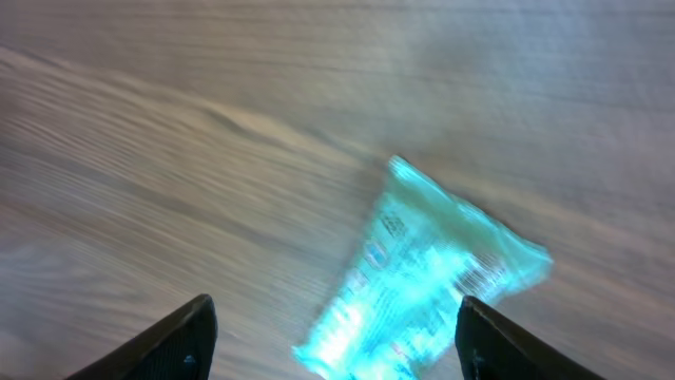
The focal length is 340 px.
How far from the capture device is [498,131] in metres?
0.163

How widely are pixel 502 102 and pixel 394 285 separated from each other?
11.2 cm

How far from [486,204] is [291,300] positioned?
0.135 meters

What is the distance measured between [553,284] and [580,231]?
31mm

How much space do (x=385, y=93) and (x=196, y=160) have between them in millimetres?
128

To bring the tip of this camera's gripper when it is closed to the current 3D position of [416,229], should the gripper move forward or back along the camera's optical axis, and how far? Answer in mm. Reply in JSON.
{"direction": "forward", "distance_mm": 90}

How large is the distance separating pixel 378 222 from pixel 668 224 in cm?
13.1

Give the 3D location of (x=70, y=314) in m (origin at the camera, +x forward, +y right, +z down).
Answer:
(0.306, -0.239, 0.113)

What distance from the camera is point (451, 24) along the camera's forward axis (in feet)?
0.519

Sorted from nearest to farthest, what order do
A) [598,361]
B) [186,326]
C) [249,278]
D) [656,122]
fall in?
[186,326] → [656,122] → [598,361] → [249,278]

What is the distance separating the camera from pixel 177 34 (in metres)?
0.202

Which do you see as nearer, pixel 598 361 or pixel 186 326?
pixel 186 326

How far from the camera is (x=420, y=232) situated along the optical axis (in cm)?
18.5

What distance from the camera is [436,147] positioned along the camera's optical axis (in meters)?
0.174

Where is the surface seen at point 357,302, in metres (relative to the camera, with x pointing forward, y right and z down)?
(0.208, 0.014, 0.069)

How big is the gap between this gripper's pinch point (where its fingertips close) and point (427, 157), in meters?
0.107

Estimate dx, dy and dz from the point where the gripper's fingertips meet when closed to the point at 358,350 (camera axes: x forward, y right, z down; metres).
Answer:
(0.122, 0.015, 0.068)

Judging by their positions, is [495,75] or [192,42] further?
[192,42]

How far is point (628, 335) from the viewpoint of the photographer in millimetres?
168

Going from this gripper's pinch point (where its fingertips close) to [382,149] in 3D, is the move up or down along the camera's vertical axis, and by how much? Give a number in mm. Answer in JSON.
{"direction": "up", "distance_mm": 56}

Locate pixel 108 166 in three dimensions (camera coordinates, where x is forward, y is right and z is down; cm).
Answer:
(24.6, -16.4, -1.6)

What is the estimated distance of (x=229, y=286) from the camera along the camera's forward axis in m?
0.239

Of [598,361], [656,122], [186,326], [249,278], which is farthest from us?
[249,278]

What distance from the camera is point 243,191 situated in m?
0.216

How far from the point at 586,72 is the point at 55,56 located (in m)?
0.319

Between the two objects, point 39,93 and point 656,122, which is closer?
point 656,122

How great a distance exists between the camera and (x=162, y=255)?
25.2 centimetres
